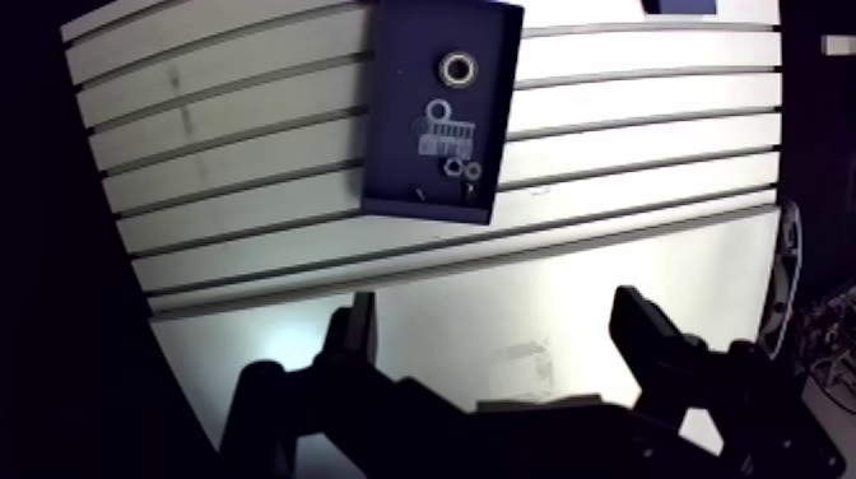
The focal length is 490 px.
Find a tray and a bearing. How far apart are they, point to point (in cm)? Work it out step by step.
Tray: pixel (399, 120), depth ≈ 44.5 cm
Bearing: pixel (455, 66), depth ≈ 42.5 cm
Gap across the image ≈ 7.0 cm
Depth gap = 44.5 - 42.5 = 2.0 cm
Distance = √(gap across the image² + depth gap²) = √(7.0² + 2.0²) = 7.3 cm
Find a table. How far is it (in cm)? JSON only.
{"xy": [242, 178], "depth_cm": 46.5}
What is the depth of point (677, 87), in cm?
44.5
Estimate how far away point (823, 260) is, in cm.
163.1
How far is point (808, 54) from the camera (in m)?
1.26
